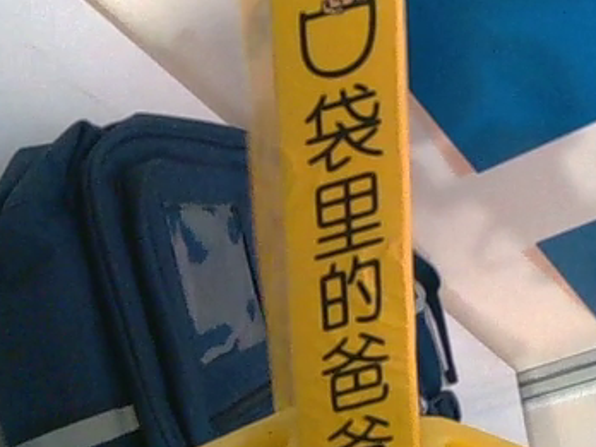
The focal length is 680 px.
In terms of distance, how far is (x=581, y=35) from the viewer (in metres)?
0.456

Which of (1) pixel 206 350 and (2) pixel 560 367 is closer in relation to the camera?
(1) pixel 206 350

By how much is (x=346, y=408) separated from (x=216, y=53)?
1.461 feet

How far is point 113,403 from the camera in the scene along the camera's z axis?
274 millimetres

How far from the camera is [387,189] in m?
0.062

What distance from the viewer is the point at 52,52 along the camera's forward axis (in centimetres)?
40.4

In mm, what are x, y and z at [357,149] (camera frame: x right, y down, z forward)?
(6, -7, 62)

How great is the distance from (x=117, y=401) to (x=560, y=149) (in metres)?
0.420

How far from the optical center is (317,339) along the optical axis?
66 mm

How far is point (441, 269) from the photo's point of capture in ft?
2.264

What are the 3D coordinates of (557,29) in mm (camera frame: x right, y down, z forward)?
(183, -136, 453)

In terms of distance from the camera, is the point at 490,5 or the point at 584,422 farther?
the point at 584,422

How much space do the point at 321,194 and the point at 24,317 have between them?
0.770 feet

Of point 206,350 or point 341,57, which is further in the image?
point 206,350

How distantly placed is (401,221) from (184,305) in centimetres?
25.7

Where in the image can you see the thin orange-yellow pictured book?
[336, 131]

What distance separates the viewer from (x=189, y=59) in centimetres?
48.9

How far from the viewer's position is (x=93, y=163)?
30.2 cm
